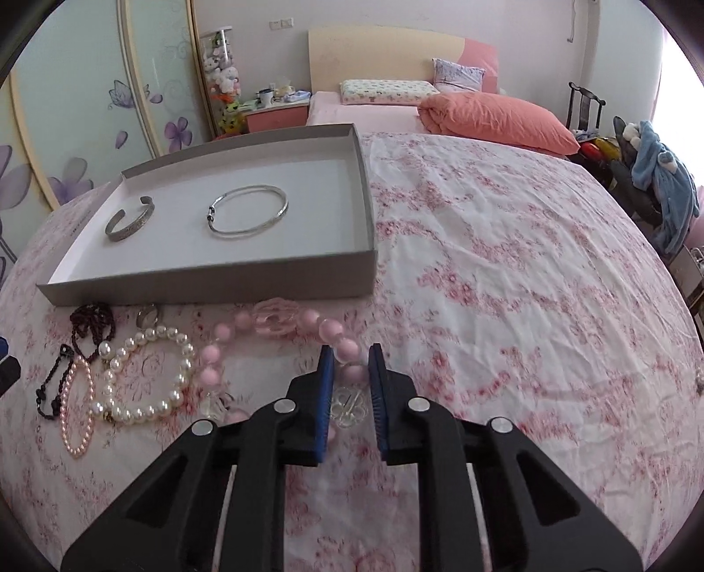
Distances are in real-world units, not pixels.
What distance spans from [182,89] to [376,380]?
2.213 m

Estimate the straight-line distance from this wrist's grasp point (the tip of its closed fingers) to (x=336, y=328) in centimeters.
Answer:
1.8

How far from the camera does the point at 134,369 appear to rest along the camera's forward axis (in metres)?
0.122

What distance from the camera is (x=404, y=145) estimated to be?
0.966 feet

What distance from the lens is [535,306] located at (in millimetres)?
145

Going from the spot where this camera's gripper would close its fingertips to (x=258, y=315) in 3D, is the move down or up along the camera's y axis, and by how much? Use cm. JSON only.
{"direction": "up", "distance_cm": 2.0}

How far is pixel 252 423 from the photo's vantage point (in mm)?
67

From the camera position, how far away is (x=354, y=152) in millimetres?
247

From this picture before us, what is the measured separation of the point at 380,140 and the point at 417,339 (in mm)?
271

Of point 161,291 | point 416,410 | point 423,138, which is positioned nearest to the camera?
point 416,410

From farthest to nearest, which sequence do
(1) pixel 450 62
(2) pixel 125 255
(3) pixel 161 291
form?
(1) pixel 450 62, (2) pixel 125 255, (3) pixel 161 291

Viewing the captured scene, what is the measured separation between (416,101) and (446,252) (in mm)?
1719

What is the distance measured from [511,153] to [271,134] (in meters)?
0.325

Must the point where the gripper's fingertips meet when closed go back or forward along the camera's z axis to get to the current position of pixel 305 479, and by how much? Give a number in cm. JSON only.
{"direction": "back", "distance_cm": 3.6}

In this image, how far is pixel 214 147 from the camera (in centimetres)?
26.1

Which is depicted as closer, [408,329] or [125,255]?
[408,329]

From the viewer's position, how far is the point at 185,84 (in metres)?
1.278

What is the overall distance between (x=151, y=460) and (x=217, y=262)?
5.42 inches

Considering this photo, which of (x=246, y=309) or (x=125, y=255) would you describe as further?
(x=125, y=255)

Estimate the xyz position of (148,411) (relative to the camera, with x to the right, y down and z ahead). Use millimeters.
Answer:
(-110, 68, 104)

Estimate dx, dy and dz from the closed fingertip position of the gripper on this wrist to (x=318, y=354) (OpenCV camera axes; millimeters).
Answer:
(-18, -2, 3)

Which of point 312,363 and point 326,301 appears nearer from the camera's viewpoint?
point 312,363

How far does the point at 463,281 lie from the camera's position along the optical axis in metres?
0.159

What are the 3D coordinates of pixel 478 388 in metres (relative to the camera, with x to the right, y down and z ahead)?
(0.062, 0.051, 0.116)

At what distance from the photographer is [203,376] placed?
119 mm

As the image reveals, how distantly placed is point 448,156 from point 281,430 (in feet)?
1.027

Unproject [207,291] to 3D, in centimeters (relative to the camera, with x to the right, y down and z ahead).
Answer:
(-8.2, 0.3, 14.0)
